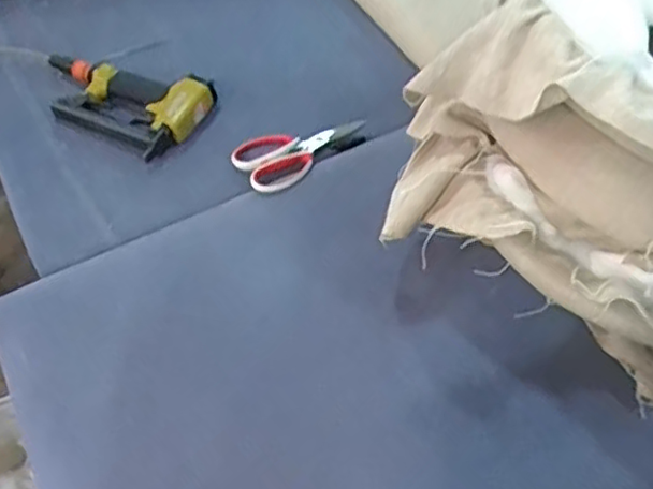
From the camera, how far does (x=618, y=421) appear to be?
703mm

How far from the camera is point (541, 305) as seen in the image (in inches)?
30.76

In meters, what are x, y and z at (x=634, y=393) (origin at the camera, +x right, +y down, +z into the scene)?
(0.315, 0.152, 0.713)

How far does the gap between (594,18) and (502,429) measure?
40.3 cm

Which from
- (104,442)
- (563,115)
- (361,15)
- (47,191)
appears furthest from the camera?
(361,15)

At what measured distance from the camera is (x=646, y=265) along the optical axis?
58.8 centimetres

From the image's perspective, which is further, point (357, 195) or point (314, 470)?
point (357, 195)

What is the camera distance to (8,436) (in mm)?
1247

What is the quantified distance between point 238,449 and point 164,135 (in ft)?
1.397

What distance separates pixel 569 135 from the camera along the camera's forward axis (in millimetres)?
625

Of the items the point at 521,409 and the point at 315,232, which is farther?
the point at 315,232

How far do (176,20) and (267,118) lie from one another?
0.840 ft

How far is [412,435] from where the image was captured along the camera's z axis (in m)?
0.707

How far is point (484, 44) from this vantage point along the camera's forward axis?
2.061 feet

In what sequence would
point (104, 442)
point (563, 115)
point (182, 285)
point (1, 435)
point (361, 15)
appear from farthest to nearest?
point (1, 435), point (361, 15), point (182, 285), point (104, 442), point (563, 115)

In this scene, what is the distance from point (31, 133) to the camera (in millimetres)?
997

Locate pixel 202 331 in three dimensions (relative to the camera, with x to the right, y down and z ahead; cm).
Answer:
(-13.9, 9.8, 77.9)

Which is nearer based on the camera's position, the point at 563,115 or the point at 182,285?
the point at 563,115

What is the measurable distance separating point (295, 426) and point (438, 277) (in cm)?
23.4

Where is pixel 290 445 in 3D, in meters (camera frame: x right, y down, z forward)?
(-0.036, 0.203, 0.702)

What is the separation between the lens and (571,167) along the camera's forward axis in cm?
62.9

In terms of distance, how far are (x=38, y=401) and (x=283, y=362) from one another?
0.847ft

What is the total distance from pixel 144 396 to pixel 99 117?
1.339ft
